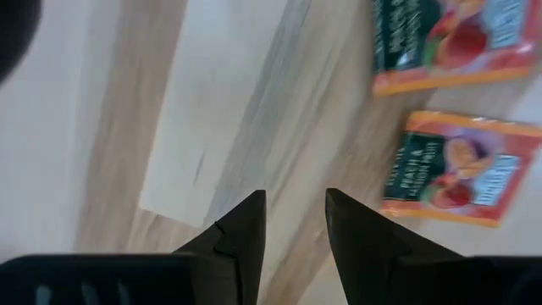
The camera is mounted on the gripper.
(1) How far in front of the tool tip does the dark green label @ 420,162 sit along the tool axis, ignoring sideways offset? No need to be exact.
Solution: Approx. 5 centimeters.
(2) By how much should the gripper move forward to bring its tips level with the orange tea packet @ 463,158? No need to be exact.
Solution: About 5 centimeters along the axis.
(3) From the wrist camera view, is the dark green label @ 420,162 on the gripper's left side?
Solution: No.
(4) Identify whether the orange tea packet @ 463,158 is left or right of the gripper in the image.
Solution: Right, judging by the image.
